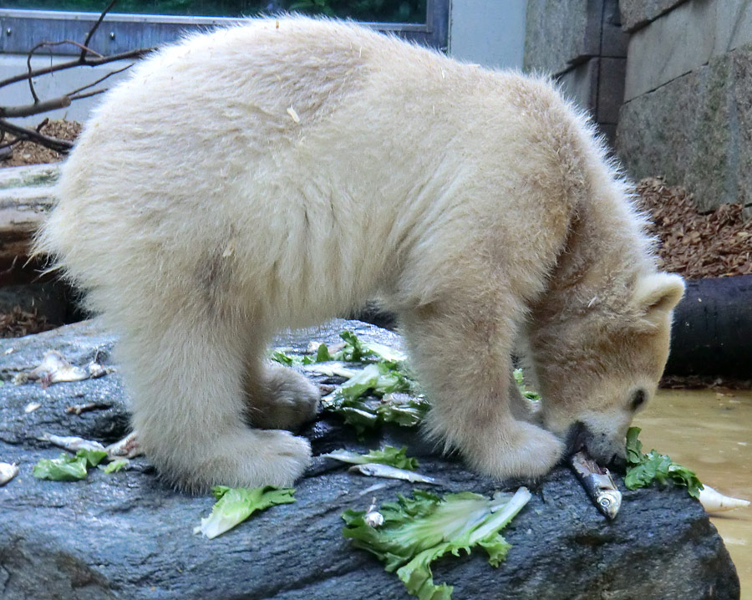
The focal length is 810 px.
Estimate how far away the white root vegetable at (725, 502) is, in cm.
402.7
